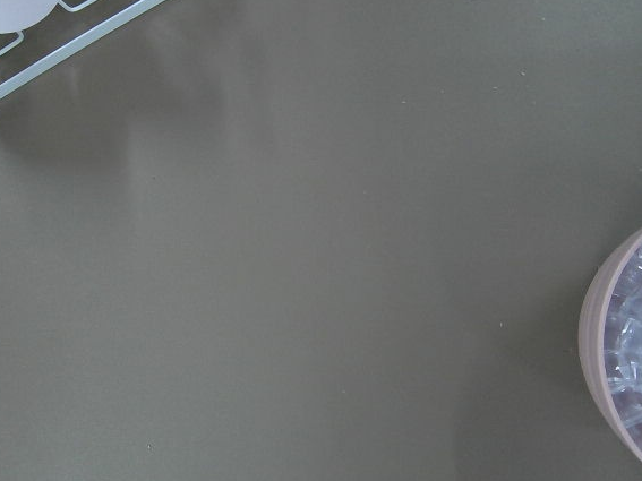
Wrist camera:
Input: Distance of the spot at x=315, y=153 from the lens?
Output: 433 millimetres from the camera.
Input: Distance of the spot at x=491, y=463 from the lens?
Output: 411 millimetres from the camera.
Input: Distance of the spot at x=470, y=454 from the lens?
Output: 412 millimetres from the camera.
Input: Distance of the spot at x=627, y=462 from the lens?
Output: 410 millimetres from the camera.
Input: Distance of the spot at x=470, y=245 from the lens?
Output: 426 millimetres from the camera.
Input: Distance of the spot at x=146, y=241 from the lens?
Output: 428 millimetres from the camera.
